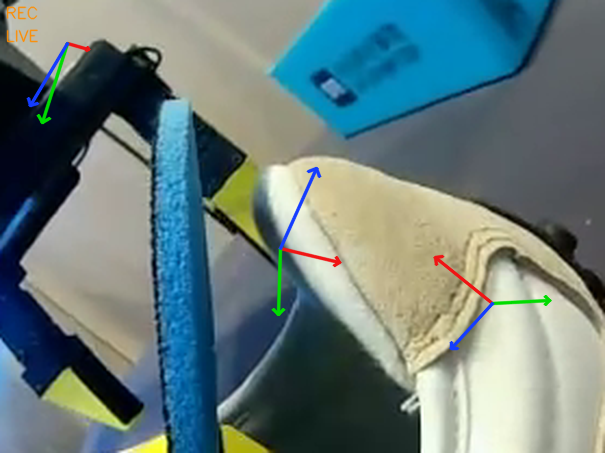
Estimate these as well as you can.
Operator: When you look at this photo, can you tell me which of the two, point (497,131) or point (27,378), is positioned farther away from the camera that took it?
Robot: point (497,131)
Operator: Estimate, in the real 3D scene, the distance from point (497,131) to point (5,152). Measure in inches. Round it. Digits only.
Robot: 11
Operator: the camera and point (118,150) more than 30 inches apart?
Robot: Yes.
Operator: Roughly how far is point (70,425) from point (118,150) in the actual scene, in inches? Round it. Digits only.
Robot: 49
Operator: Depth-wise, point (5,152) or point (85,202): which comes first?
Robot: point (5,152)
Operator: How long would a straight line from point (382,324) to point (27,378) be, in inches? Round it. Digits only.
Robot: 6
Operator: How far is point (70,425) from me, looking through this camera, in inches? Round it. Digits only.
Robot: 67
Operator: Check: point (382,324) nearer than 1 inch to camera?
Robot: No.
